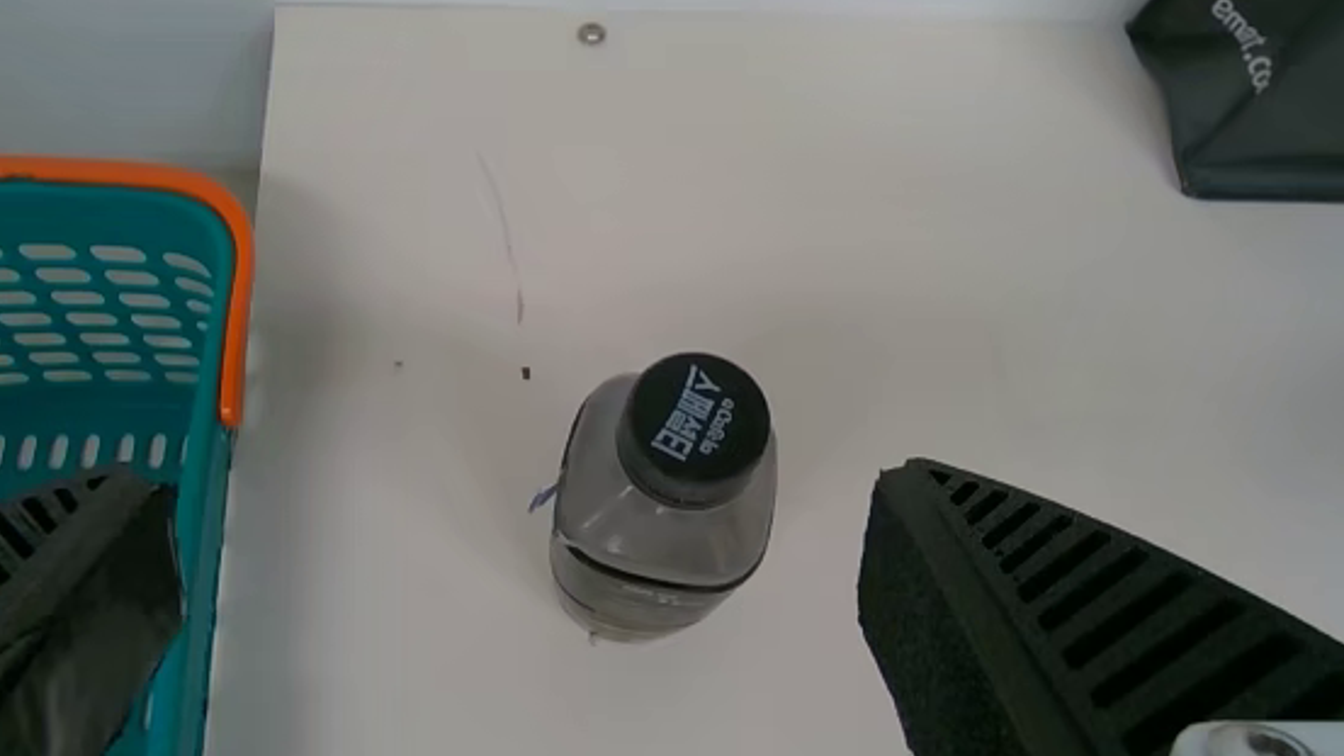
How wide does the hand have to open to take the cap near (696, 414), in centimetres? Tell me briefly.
The breadth of the cap near (696, 414) is about 3.7 centimetres.
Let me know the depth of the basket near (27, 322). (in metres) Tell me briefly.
The depth of the basket near (27, 322) is 0.494 metres.
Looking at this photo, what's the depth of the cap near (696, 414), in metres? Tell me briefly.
Relative to the camera, the cap near (696, 414) sits at a depth of 0.251 metres.
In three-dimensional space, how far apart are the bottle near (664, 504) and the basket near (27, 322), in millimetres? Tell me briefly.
Between the bottle near (664, 504) and the basket near (27, 322), the distance is 399 millimetres.
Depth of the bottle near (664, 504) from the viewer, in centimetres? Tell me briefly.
The distance from the camera to the bottle near (664, 504) is 25.9 centimetres.
